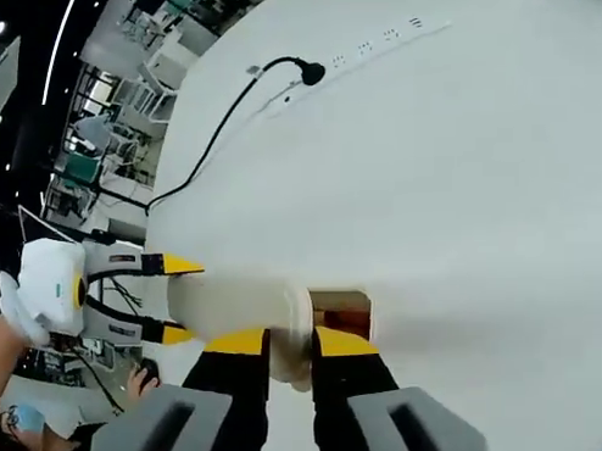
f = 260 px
| closest between the point at (199,17) and the white worktop seen at (467,174) | The white worktop seen at (467,174). |
| the point at (357,78) camera depth | 0.275 metres. |
| the case tray seen at (344,310) observed depth | 0.205 metres. |
| the point at (413,283)/the point at (168,372) closer to camera | The point at (413,283). |
